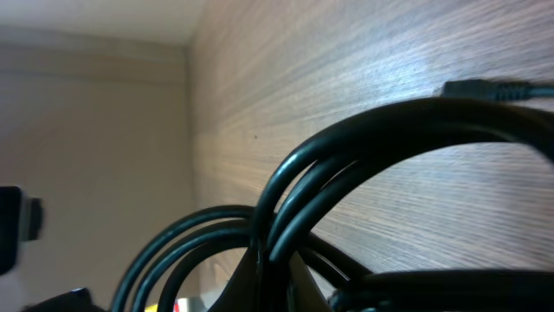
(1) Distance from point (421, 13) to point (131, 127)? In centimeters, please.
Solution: 78 cm
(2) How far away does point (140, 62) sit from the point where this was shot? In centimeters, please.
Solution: 79 cm
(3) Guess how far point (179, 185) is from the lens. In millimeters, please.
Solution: 852 mm
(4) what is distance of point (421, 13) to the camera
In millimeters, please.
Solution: 184 mm
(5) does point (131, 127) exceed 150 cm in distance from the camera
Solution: no
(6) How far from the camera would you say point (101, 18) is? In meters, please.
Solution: 0.65 m
